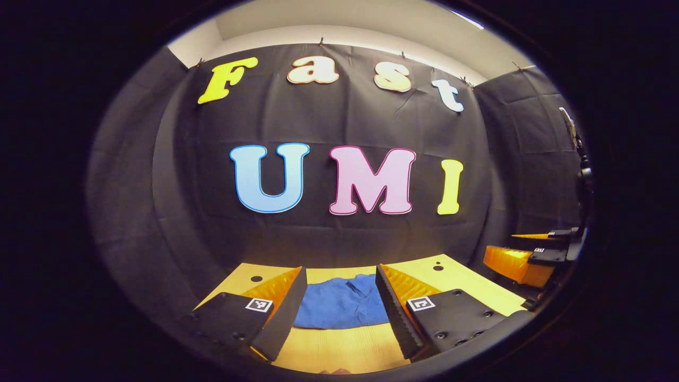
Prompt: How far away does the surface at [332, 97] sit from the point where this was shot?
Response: 62.3 cm

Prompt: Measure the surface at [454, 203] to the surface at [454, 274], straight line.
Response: 40.7 cm

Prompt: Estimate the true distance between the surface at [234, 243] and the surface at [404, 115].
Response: 105.7 cm

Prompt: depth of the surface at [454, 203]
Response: 73.7 cm

